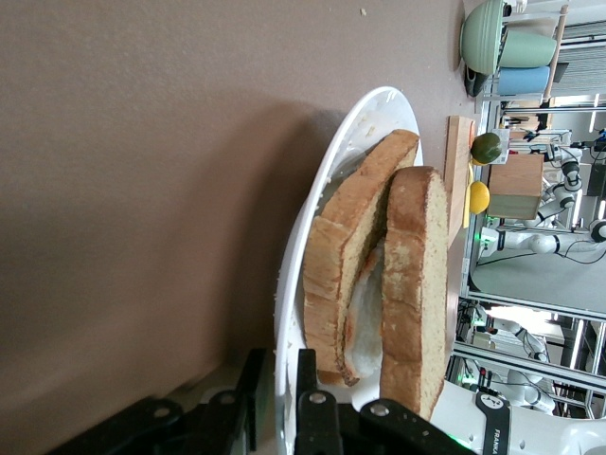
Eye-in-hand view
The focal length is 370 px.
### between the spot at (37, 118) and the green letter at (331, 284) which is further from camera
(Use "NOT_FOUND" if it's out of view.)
NOT_FOUND

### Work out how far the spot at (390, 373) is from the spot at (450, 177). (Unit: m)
0.529 metres

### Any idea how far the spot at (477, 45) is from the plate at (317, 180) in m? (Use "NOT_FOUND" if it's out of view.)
0.611 metres

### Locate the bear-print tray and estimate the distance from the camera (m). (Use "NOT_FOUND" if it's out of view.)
NOT_FOUND

